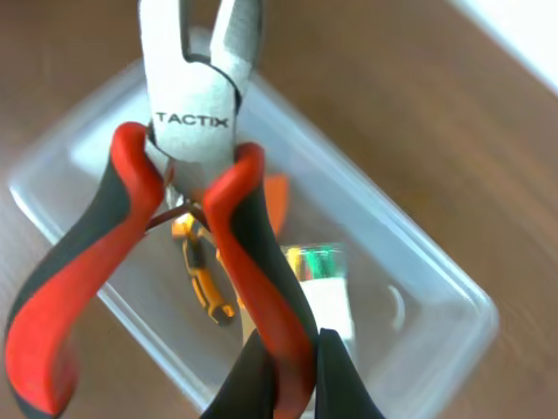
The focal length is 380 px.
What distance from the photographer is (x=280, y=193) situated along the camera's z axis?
1.149 feet

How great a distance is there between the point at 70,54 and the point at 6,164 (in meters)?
0.128

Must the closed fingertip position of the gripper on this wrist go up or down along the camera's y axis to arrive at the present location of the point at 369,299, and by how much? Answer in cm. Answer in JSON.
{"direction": "down", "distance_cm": 4.8}

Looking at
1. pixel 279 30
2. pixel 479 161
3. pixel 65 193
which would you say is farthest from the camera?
pixel 279 30

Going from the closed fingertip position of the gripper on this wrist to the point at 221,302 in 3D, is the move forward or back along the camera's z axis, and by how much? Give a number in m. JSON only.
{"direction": "forward", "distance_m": 0.241}

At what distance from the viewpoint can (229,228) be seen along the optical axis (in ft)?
0.235

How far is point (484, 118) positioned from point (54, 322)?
16.24 inches

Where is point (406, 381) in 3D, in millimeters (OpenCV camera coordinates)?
(112, 150, 326)

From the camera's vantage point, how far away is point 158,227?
353 mm

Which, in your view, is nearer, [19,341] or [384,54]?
[19,341]

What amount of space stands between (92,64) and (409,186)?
0.343m

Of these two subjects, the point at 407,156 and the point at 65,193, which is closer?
the point at 65,193

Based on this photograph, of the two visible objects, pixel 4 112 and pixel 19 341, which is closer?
pixel 19 341

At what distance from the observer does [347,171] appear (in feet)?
0.893

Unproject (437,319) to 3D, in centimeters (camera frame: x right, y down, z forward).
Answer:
(14.4, 10.0, 33.7)

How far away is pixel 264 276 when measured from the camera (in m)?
0.076

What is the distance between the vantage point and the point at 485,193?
36.3 centimetres

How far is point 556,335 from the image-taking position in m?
0.336

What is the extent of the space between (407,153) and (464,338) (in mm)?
180

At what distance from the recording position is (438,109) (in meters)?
0.382

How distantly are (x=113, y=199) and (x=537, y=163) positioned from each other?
420 millimetres

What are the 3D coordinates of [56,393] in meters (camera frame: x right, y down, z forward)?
(-0.054, 0.045, 0.093)

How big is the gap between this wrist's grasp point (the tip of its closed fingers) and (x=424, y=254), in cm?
20.1

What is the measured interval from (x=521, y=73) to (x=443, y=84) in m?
0.088

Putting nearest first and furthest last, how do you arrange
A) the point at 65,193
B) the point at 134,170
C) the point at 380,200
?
the point at 134,170, the point at 380,200, the point at 65,193

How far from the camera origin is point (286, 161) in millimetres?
363

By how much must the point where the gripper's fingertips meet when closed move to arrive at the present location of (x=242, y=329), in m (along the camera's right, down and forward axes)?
(-0.035, 0.072, 0.239)
